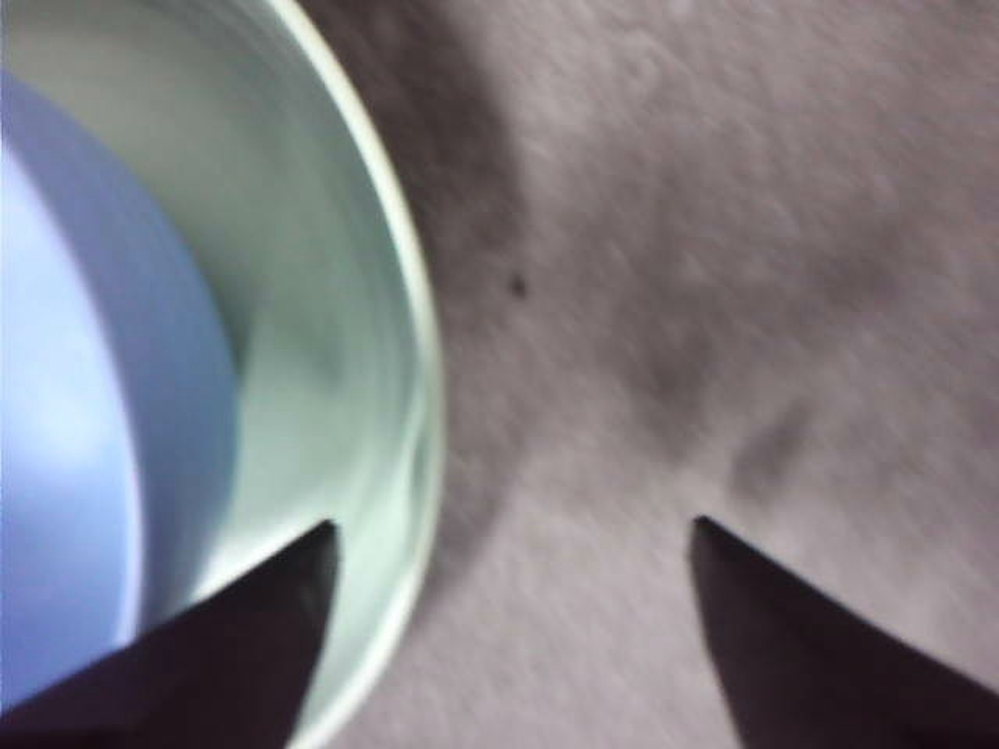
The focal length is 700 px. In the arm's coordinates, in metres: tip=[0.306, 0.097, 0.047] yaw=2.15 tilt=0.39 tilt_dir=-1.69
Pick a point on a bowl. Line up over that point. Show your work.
Bowl: at (63, 470)
Going straight down, the gripper lands at: (548, 504)
Offset right in the picture: about -0.109 m
Offset up in the picture: about 0.001 m
Picture right, in the arm's axes = (cos(yaw), sin(yaw)) = (cos(2.15), sin(2.15)) = (-0.547, 0.837)
Picture up, in the arm's axes = (-sin(yaw), cos(yaw)) = (-0.837, -0.547)
Move = offset right * picture right + offset up * picture up = -0.109 * (-0.547, 0.837) + 0.001 * (-0.837, -0.547) = (0.059, -0.092) m
Goal = tip + move = (0.306, 0.097) + (0.059, -0.092) = (0.365, 0.005) m
Distance to move = sqrt(0.059^2 + (-0.092)^2) = 0.109 m
Lined up to begin with (within 0.02 m)? 0.109 >= 0.02, so no
